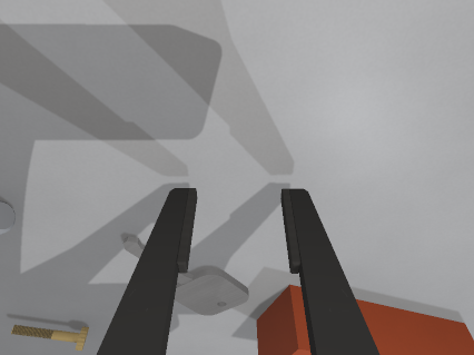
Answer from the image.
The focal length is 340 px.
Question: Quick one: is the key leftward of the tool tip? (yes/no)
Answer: yes

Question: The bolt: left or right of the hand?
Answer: left

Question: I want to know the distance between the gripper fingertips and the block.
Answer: about 10.6 centimeters

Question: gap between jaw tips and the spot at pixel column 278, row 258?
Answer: about 4.5 centimeters

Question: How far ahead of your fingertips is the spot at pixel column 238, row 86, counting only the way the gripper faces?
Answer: about 0.6 centimeters

